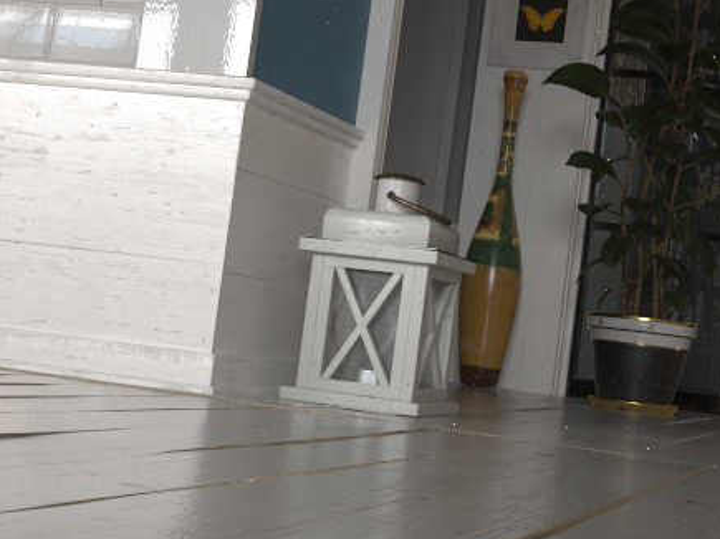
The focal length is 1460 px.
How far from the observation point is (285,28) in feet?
9.62

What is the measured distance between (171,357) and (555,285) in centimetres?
267

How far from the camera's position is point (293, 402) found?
2802mm

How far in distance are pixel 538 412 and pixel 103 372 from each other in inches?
50.5

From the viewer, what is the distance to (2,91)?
9.80ft

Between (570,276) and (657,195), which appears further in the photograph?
(570,276)

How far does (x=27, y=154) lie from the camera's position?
2954 millimetres

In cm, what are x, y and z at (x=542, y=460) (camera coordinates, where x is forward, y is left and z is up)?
(210, -26, -28)

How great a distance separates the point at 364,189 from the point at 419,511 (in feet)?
6.66

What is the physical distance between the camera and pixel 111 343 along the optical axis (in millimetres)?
2840

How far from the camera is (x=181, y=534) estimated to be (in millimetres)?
1058

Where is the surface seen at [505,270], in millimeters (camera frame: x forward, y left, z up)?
(5026, -502, -3)

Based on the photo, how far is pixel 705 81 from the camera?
526cm

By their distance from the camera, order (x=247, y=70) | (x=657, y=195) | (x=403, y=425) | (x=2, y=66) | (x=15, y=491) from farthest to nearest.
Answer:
(x=657, y=195)
(x=2, y=66)
(x=247, y=70)
(x=403, y=425)
(x=15, y=491)

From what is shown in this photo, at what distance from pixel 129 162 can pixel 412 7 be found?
3245mm

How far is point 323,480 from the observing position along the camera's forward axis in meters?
1.53

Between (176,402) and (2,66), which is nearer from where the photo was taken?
(176,402)

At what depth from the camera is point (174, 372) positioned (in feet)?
9.14

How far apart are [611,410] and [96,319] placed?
1946 millimetres

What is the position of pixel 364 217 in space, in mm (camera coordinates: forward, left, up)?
(2924, -12, 104)

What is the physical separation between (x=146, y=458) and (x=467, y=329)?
3.56 meters

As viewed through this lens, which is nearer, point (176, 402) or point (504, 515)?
point (504, 515)

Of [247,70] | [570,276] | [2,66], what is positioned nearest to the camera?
[247,70]
